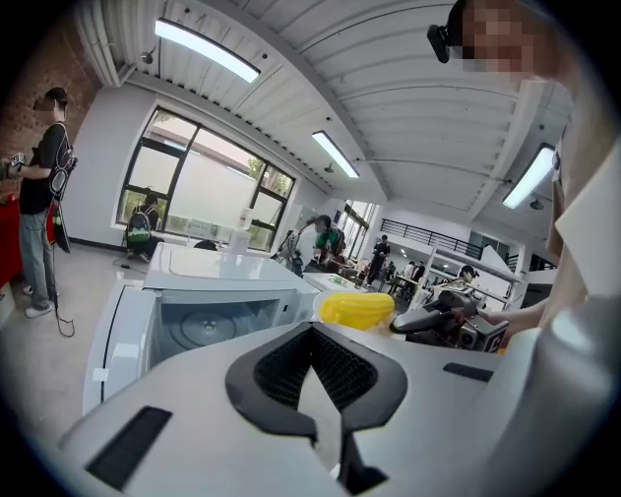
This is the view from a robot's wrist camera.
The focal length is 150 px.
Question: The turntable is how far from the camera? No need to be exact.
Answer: 0.4 metres from the camera.

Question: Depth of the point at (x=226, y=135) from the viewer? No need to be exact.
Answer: About 2.4 metres.

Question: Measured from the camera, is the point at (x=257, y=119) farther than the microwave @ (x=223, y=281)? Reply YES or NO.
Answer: YES

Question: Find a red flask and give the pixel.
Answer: I can't tell, because I don't see any red flask.

